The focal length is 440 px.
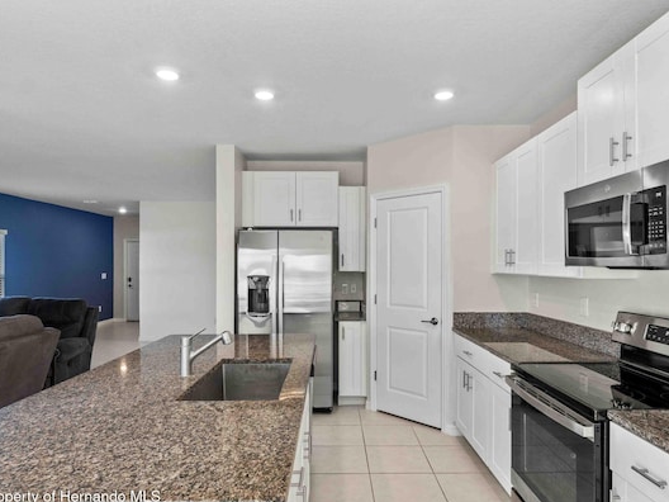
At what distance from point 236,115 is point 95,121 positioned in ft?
3.72

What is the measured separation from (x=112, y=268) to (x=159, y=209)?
293 centimetres

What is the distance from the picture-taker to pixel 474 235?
11.5ft

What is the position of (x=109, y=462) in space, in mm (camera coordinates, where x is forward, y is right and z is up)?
(1068, -547, -513)

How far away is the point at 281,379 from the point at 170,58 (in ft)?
5.91

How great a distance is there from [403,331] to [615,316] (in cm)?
170

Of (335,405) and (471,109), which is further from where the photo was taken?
(335,405)

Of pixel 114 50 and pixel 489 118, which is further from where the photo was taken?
pixel 489 118

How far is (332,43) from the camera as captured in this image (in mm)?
2182

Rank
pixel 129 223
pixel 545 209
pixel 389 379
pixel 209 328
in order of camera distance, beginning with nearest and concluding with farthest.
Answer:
pixel 545 209 → pixel 389 379 → pixel 209 328 → pixel 129 223

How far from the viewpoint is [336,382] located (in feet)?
13.8

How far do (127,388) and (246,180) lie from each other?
113 inches

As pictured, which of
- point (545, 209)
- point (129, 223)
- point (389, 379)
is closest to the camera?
point (545, 209)

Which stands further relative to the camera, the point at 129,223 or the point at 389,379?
the point at 129,223

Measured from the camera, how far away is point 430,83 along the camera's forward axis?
2671 millimetres

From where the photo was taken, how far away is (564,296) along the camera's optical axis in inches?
117

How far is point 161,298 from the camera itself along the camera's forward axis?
7909 mm

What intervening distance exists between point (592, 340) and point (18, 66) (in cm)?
366

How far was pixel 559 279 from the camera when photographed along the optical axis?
303 cm

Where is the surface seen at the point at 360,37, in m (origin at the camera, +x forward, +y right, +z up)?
(2.11, 0.13, 1.03)

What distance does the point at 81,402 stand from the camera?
154cm

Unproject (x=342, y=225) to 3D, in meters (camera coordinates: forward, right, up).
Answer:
(4.35, 0.08, 0.26)

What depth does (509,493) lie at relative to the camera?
2.47m
